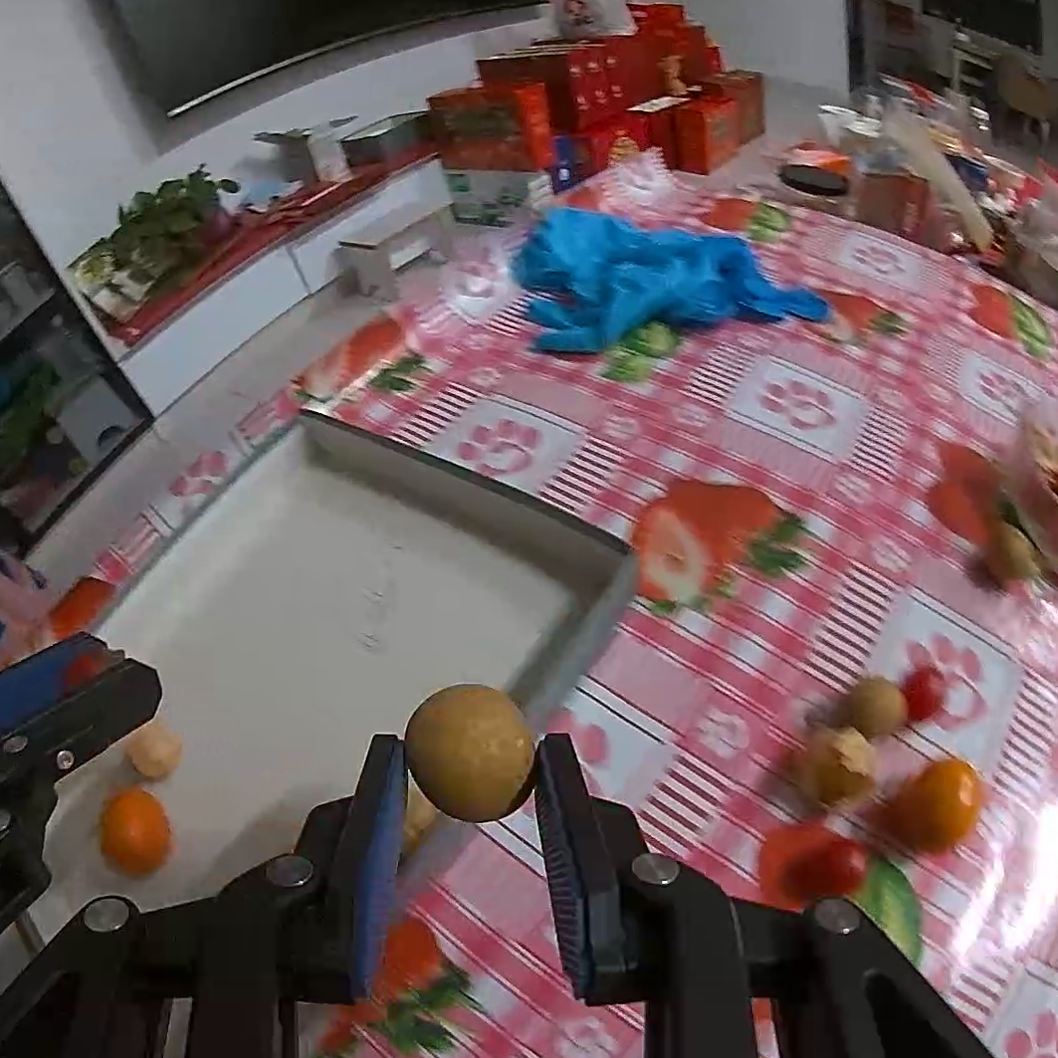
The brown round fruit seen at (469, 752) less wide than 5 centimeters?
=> Yes.
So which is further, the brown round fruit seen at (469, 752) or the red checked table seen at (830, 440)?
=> The red checked table.
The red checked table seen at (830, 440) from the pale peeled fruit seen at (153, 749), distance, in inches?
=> 14.6 inches.
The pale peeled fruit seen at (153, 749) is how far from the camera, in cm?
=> 24.1 centimeters.
